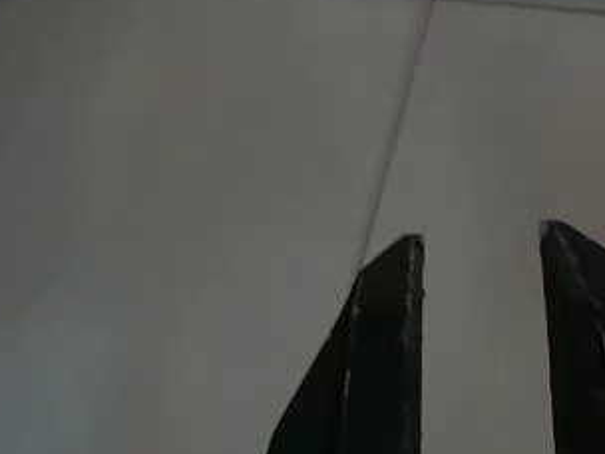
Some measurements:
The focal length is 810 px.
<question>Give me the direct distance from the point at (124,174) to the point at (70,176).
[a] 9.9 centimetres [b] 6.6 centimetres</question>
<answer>[b] 6.6 centimetres</answer>
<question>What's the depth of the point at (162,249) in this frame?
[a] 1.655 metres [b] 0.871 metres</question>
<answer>[b] 0.871 metres</answer>
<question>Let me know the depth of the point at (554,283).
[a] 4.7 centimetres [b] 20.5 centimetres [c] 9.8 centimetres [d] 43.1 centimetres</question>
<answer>[c] 9.8 centimetres</answer>
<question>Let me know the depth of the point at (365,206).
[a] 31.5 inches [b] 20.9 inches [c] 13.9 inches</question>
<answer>[a] 31.5 inches</answer>
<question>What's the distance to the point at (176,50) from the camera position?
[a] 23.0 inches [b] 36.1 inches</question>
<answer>[b] 36.1 inches</answer>
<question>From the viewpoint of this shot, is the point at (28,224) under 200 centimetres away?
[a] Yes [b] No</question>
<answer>[a] Yes</answer>
